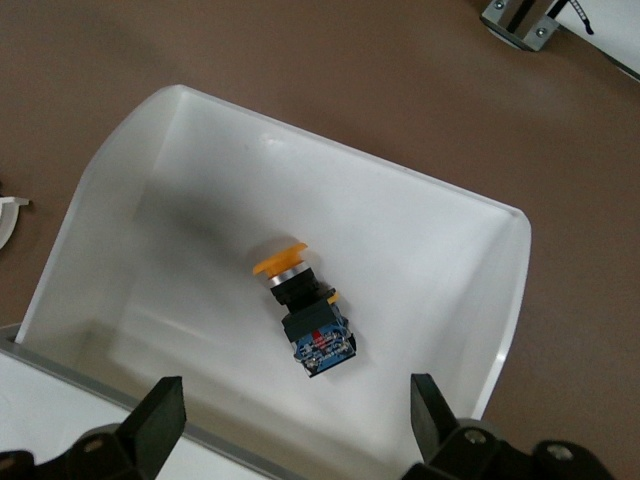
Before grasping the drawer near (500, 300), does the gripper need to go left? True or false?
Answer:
False
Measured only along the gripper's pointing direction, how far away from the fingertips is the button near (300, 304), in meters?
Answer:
Approximately 0.077 meters.
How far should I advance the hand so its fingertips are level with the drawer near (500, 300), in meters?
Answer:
Around 0.061 meters forward.
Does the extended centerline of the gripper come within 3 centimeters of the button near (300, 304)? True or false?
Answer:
True
